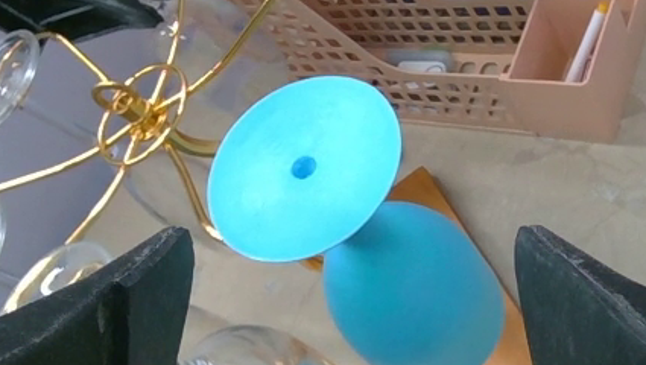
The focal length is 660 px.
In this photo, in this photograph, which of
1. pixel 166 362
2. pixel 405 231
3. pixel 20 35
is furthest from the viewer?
pixel 20 35

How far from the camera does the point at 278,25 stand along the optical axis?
575 mm

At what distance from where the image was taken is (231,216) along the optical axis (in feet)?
0.760

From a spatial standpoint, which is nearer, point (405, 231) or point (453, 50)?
point (405, 231)

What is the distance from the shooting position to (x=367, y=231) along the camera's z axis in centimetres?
28.1

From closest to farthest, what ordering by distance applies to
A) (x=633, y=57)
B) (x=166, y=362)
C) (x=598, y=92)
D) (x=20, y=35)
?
(x=166, y=362) < (x=20, y=35) < (x=598, y=92) < (x=633, y=57)

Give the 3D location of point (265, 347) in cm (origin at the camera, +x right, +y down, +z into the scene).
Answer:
(-2.7, 7.8, 31.7)

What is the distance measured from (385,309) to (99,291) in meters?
0.196

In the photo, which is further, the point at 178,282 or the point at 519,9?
the point at 519,9

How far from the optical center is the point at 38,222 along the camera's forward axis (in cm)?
86.6

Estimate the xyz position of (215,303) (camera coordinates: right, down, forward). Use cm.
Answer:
(-11.0, 12.5, 69.3)

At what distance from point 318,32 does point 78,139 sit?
17.88 inches

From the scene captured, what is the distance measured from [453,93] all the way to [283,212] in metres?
0.367

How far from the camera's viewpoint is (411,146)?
64.0 centimetres

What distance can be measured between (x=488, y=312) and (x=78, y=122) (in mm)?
693

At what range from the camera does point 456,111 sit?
0.591 meters

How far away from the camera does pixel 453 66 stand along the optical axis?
2.104ft

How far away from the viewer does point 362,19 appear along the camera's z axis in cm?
67.2

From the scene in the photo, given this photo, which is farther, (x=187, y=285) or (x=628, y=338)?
(x=187, y=285)

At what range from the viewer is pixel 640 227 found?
48.2 cm

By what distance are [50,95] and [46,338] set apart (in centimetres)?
82.6

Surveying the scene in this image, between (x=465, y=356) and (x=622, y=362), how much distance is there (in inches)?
9.61

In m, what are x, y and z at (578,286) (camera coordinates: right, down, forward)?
(0.042, 0.017, 0.105)
